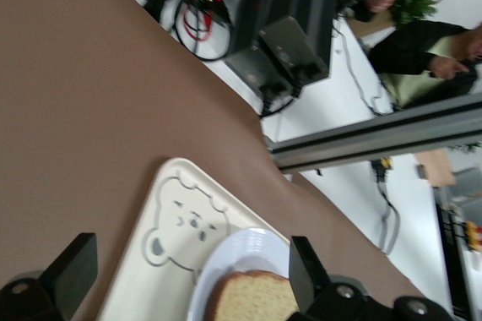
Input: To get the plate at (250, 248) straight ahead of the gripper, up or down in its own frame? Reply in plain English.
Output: To aim directly at the plate at (250, 248), the end effector must shift, in its own frame, down.
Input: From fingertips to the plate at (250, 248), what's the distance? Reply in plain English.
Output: Distance from the claw tips to the plate at (250, 248) is estimated at 239mm.
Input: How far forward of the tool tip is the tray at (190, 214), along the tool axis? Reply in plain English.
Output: The gripper's remaining advance to be level with the tray at (190, 214) is 193mm.
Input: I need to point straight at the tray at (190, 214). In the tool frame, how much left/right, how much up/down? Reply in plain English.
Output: Aligning the claw with the tray at (190, 214) in gripper coordinates takes 17mm left and 48mm down.
